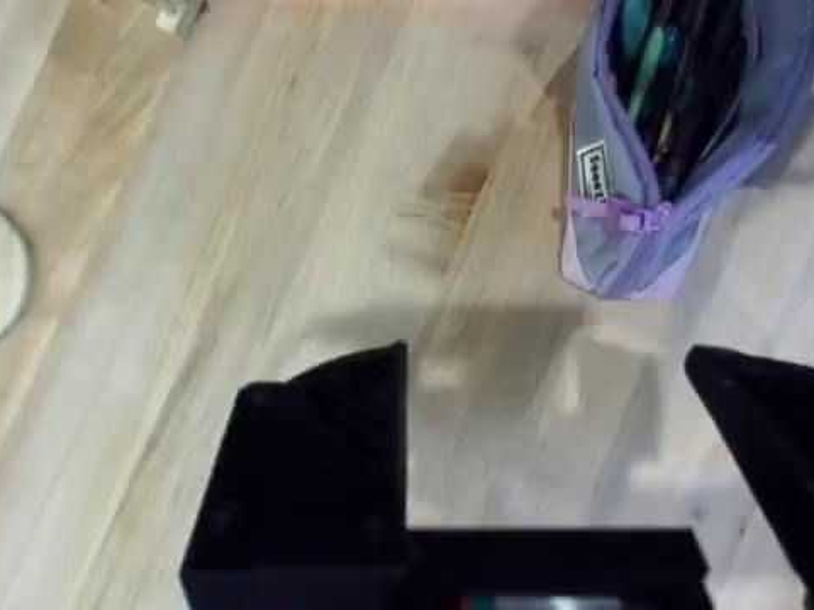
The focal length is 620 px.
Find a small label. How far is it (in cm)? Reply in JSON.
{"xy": [592, 155], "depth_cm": 34.3}
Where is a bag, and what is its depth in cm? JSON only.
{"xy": [635, 231], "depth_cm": 31.0}
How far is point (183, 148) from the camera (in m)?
0.42
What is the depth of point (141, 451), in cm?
40.9
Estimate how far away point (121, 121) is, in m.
0.43
